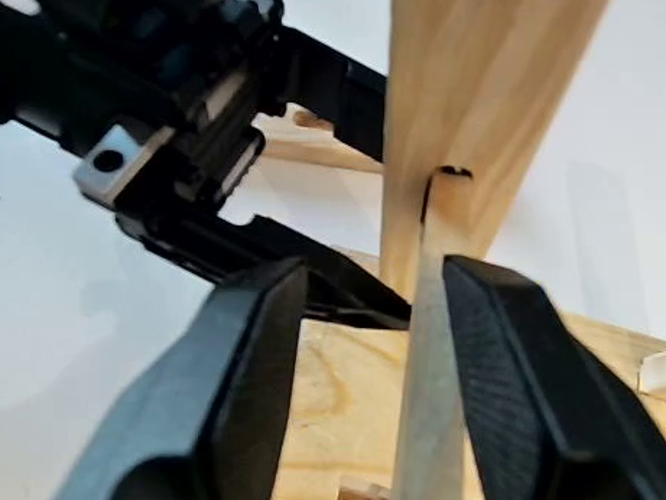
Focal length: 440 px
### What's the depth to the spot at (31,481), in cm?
About 19.8 centimetres.

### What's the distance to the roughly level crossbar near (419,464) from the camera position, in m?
About 0.086 metres.

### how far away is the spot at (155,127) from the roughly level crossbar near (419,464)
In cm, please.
About 10.4 centimetres.

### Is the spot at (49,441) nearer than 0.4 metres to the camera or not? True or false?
True.

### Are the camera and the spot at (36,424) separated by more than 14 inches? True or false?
False.

